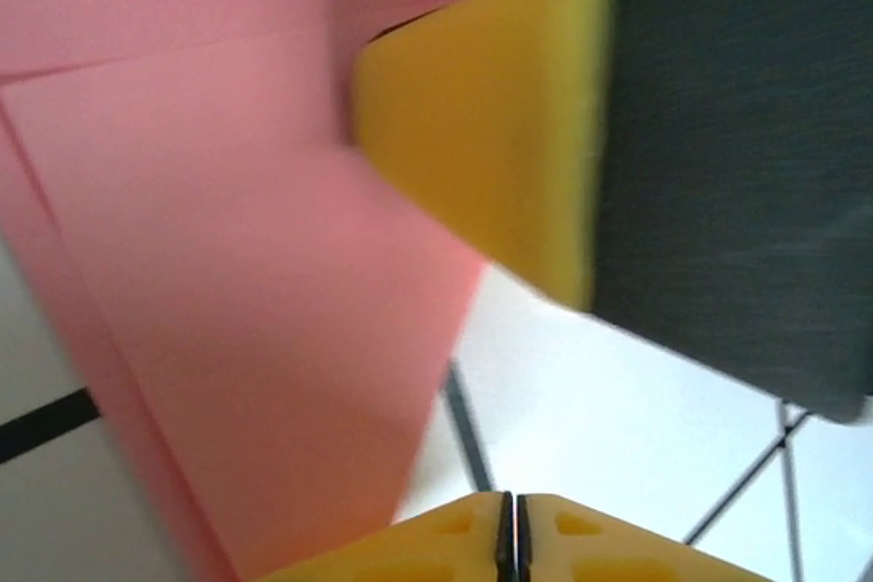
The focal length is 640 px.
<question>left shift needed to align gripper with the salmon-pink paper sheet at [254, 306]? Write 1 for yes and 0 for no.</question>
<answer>1</answer>
